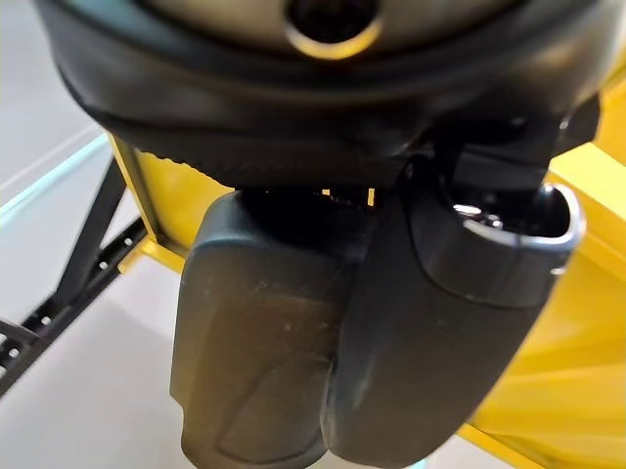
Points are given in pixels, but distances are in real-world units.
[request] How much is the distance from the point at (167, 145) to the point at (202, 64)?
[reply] 0.8 in
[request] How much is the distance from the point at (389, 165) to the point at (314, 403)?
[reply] 3.0 in
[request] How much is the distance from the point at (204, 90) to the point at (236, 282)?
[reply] 1.9 in
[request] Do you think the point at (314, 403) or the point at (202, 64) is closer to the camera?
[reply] the point at (202, 64)
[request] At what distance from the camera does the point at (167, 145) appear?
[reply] 2.6 in
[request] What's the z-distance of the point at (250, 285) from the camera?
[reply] 3.2 in
